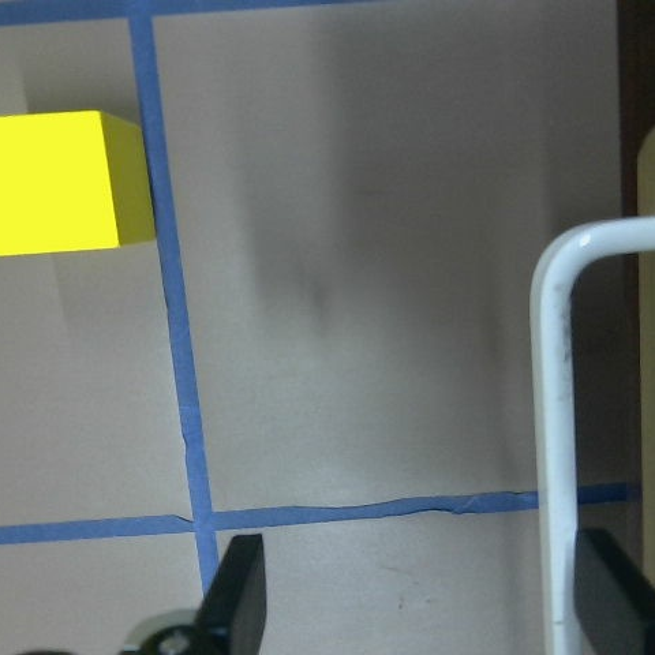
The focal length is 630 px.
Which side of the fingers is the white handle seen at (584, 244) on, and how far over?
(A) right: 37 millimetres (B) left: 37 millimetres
(A)

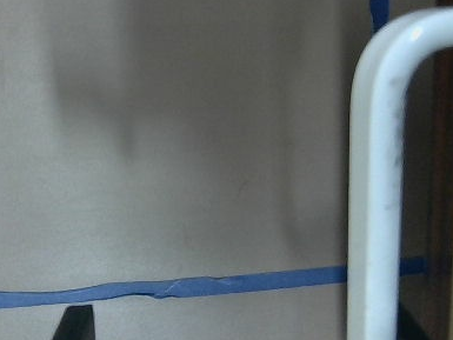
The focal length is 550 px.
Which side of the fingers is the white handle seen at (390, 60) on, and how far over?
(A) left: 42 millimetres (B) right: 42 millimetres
(B)

